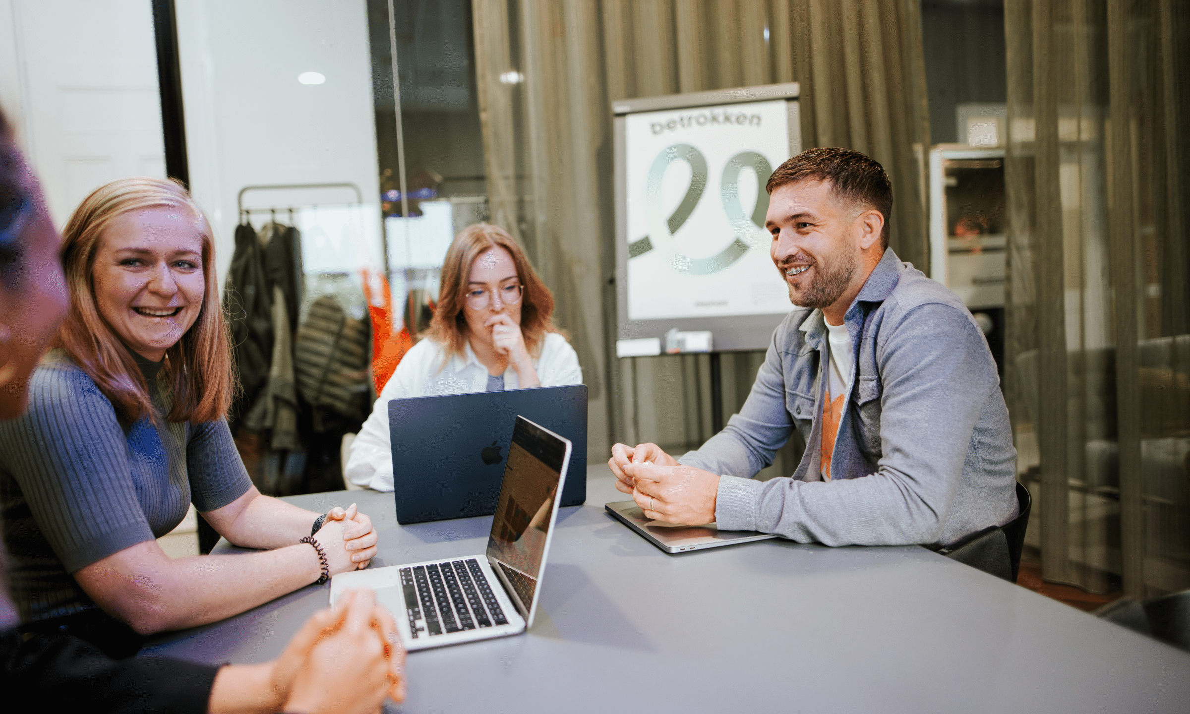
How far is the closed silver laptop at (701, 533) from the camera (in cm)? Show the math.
Edge pixels: (606, 504), (760, 540)
Real span: about 27.0 cm
Span in pixels = sqrt((760 - 606)^2 + (540 - 504)^2) = 158 px
Focal length: about 690 px
Depth = focal length * real span / span in pixels = 690 * 27.0 / 158 = 117.9 cm
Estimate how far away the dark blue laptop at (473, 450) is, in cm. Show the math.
Edge pixels: (392, 461), (586, 446)
Real span: about 37.4 cm
Span in pixels = sqrt((586 - 392)^2 + (461 - 446)^2) = 195 px
Depth = focal length * real span / span in pixels = 690 * 37.4 / 195 = 132.3 cm
